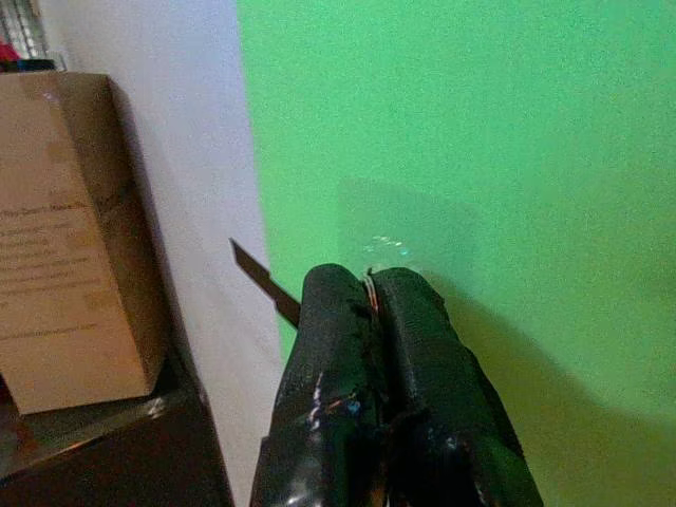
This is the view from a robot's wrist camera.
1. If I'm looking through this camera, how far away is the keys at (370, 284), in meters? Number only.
0.101
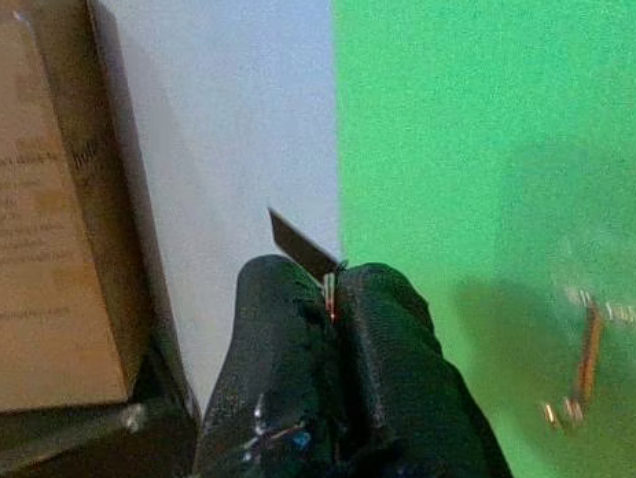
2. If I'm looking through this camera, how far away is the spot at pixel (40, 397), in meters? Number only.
0.527
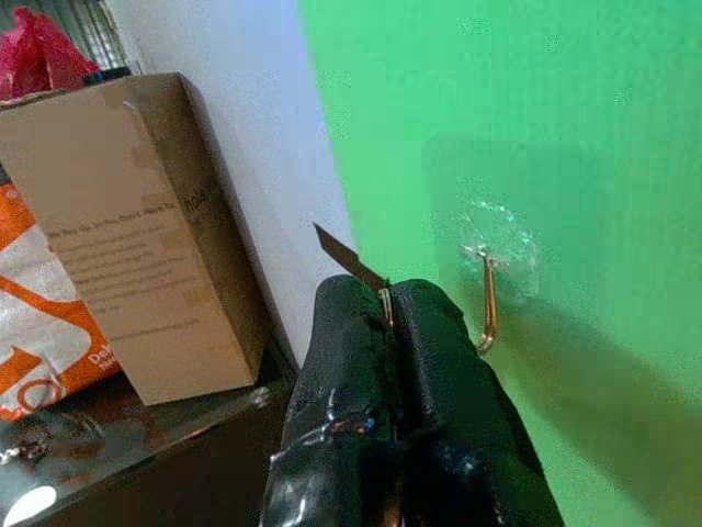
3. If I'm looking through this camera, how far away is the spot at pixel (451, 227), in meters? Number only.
0.116
